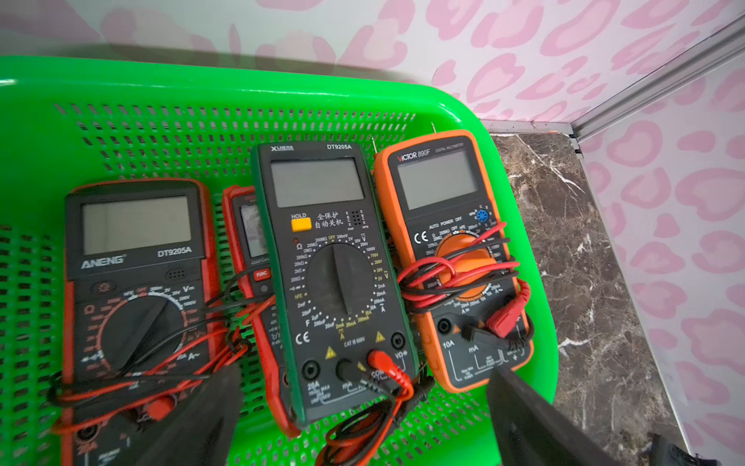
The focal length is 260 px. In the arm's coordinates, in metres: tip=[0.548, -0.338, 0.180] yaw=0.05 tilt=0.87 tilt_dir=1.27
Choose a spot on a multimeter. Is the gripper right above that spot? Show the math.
Multimeter: at (342, 316)
Going straight down, the gripper lands at: (324, 361)
Offset right in the image ≈ 0.010 m
Offset up in the image ≈ 0.023 m
Image right, in the arm's axes = (cos(yaw), sin(yaw)) = (cos(0.05), sin(0.05)) = (0.999, 0.050)
Image up, in the arm's axes = (-sin(yaw), cos(yaw)) = (-0.050, 0.999)
Move = offset right × image right + offset up × image up = 0.010 × (0.999, 0.050) + 0.023 × (-0.050, 0.999) = (0.009, 0.023) m
New position = tip + move = (0.548, -0.338) + (0.009, 0.023) = (0.557, -0.315) m
Length of the move = √(0.009² + 0.023²) = 0.025 m
Lined up (within 0.02 m)? 0.025 ≥ 0.02, so no
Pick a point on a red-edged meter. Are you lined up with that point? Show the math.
Red-edged meter: at (141, 258)
Going straight down, the gripper lands at: (324, 361)
Offset right in the image ≈ -0.117 m
Offset up in the image ≈ 0.059 m
Image right, in the arm's axes = (cos(yaw), sin(yaw)) = (cos(0.05), sin(0.05)) = (0.999, 0.050)
Image up, in the arm's axes = (-sin(yaw), cos(yaw)) = (-0.050, 0.999)
Move = offset right × image right + offset up × image up = -0.117 × (0.999, 0.050) + 0.059 × (-0.050, 0.999) = (-0.120, 0.053) m
New position = tip + move = (0.548, -0.338) + (-0.120, 0.053) = (0.428, -0.285) m
Length of the move = √((-0.120)² + 0.053²) = 0.131 m
Lined up (within 0.02 m)? 0.131 ≥ 0.02, so no
